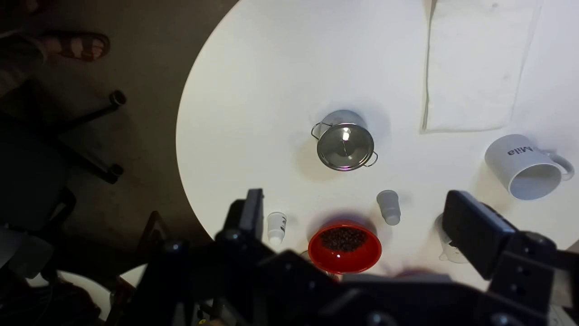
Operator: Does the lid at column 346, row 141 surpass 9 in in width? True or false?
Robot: False.
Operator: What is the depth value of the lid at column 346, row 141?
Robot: Its depth is about 57.5 cm.
